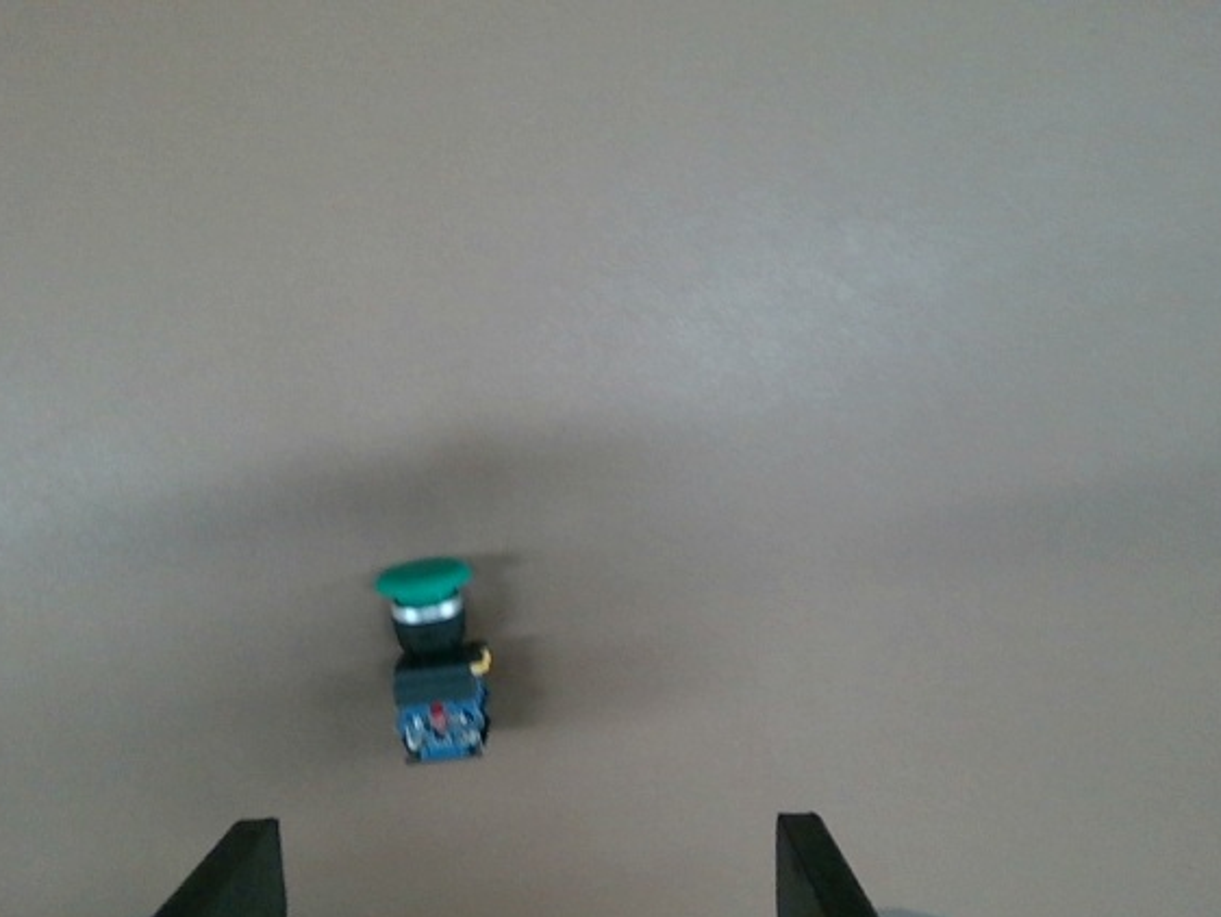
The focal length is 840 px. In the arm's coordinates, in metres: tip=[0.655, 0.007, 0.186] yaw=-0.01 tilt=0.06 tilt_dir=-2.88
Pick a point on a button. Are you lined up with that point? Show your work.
Button: pixel (433, 663)
Where the gripper would land: (582, 604)
Offset right in the picture: about -0.059 m
Offset up in the picture: about -0.020 m
Picture right, in the arm's axes = (cos(yaw), sin(yaw)) = (cos(-0.01), sin(-0.01)) = (1.000, -0.010)
Picture up, in the arm's axes = (-sin(yaw), cos(yaw)) = (0.010, 1.000)
Move = offset right * picture right + offset up * picture up = -0.059 * (1.000, -0.010) + (-0.020) * (0.010, 1.000) = (-0.059, -0.019) m
New position = tip + move = (0.655, 0.007) + (-0.059, -0.019) = (0.596, -0.012) m
Distance to move = sqrt((-0.059)^2 + (-0.019)^2) = 0.062 m
Lined up (within 0.02 m)? 0.062 >= 0.02, so no
